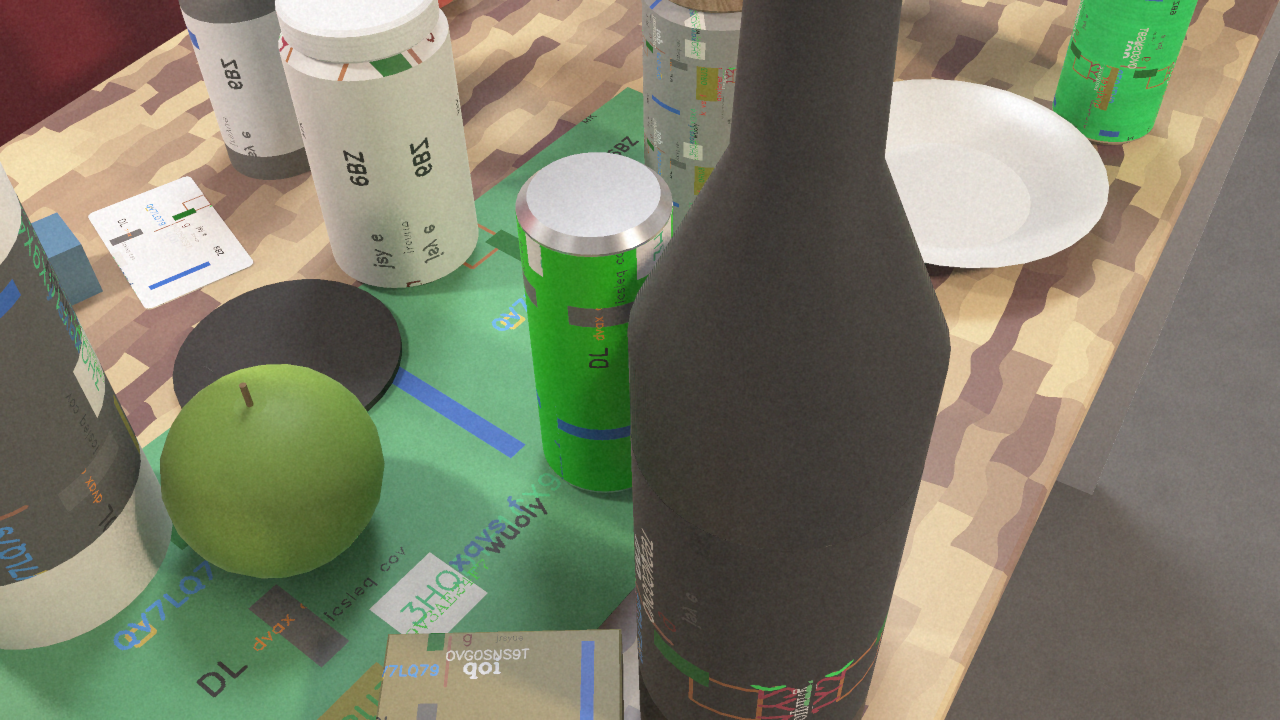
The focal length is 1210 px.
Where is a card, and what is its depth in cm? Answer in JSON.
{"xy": [169, 242], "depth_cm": 59.6}
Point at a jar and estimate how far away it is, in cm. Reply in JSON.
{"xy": [382, 135], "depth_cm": 50.1}
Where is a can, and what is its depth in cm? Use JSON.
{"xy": [587, 303], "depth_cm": 40.6}
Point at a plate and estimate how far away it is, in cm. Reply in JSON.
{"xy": [990, 174], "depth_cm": 61.7}
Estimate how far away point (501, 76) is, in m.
0.69
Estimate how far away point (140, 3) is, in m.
0.90
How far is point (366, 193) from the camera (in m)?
0.52
